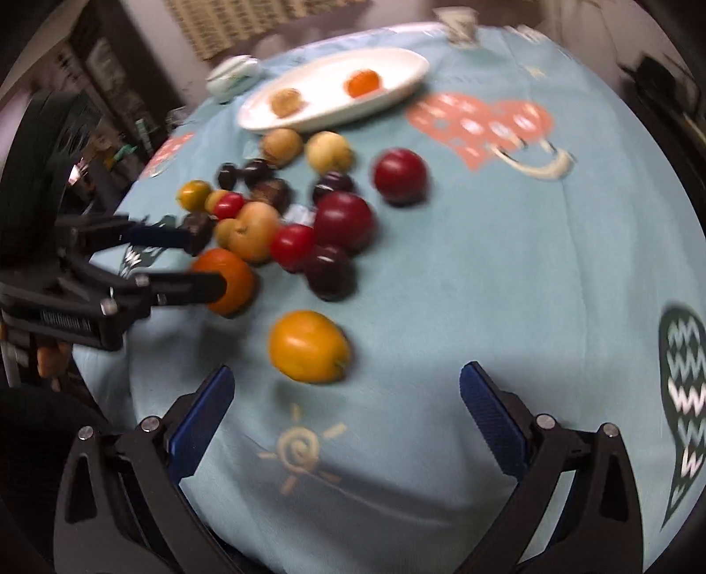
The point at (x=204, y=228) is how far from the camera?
roughly 221 millimetres
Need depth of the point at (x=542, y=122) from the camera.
roughly 178 millimetres
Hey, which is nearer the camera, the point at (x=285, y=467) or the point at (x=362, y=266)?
the point at (x=285, y=467)
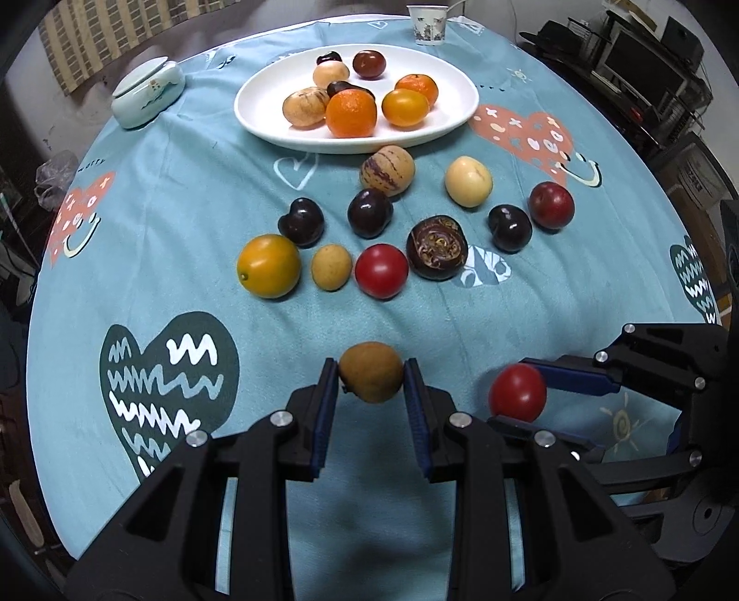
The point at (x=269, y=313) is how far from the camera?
roughly 170 millimetres
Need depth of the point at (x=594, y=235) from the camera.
roughly 199 millimetres
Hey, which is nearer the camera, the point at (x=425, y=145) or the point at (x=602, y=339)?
the point at (x=602, y=339)
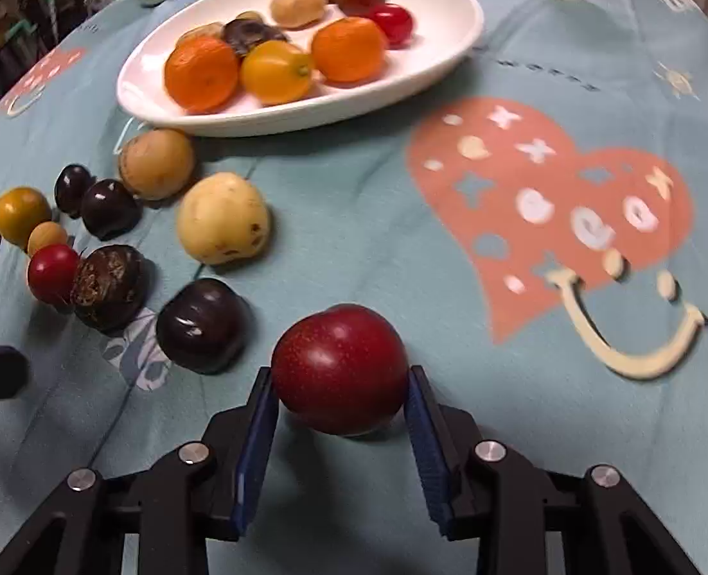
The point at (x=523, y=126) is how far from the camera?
roughly 184 millimetres
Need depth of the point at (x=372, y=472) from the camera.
roughly 121 millimetres
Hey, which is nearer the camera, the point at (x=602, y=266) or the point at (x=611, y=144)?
the point at (x=602, y=266)
